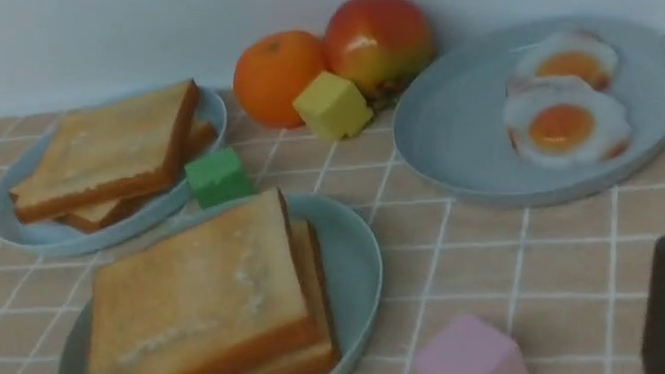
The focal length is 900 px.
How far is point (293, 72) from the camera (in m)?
0.65
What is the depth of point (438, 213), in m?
0.54
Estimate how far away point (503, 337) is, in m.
0.40
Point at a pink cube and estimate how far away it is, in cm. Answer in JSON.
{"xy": [469, 367], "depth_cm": 39.2}
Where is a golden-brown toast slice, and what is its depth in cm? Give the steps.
Pixel: (200, 304)
Endpoints: (88, 359), (295, 264)
Apparent span = √((295 − 88)² + (359 − 264)²) = 228 px
Physical span ≈ 11.6 cm
Depth = focal length × physical span ÷ apparent span = 900 × 11.6 ÷ 228 = 45.8 cm
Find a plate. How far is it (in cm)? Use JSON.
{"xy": [447, 120], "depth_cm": 60.7}
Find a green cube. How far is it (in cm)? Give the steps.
Pixel: (218, 178)
Endpoints: (193, 190), (242, 169)
Apparent span = √((242 − 193)² + (190 − 169)²) = 53 px
Physical span ≈ 3.4 cm
Depth = focal length × physical span ÷ apparent span = 900 × 3.4 ÷ 53 = 57.7 cm
